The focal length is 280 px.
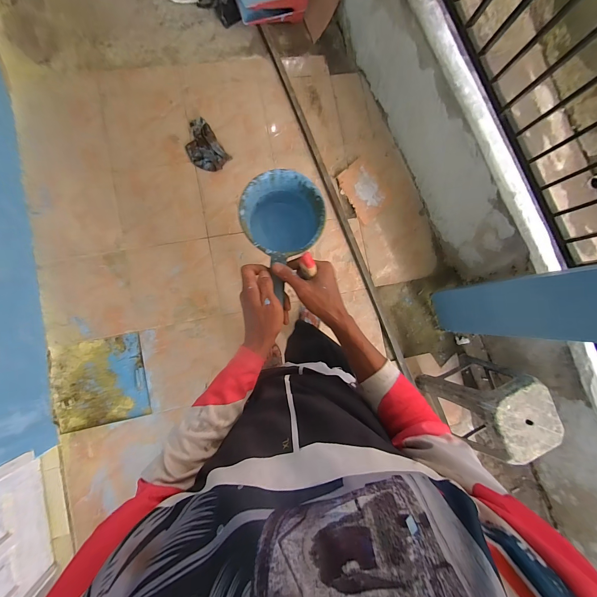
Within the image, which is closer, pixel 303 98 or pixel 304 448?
pixel 304 448

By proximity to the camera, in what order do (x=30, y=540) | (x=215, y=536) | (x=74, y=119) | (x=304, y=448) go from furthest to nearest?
(x=74, y=119) → (x=30, y=540) → (x=304, y=448) → (x=215, y=536)

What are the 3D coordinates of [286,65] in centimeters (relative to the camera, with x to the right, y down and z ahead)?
(-6.5, -122.6, 150.2)

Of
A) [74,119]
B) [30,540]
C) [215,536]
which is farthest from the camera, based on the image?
[74,119]

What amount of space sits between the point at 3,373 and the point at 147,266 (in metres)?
0.671

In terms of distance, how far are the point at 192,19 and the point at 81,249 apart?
51.62 inches

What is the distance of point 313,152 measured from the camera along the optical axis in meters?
1.511

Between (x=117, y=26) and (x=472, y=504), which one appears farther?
(x=117, y=26)

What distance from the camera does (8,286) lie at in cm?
117.4

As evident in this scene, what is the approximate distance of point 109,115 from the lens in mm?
1432

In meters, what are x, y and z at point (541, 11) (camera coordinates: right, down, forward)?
(1.431, -1.689, 1.679)

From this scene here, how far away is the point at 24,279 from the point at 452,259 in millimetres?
2074

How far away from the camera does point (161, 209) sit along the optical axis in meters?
1.410

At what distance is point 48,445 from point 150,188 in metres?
1.239

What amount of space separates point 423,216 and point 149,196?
143.8 cm

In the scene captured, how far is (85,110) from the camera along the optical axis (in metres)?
1.412

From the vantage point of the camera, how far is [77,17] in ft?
4.729

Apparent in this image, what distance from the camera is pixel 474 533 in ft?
0.691

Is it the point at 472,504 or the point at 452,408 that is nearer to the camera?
the point at 472,504

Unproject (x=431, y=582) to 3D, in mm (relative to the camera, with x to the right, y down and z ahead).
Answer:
(86, 184, 184)

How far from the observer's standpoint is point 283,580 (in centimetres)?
18.4

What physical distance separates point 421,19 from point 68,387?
221.9 centimetres

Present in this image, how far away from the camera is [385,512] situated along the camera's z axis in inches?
8.96
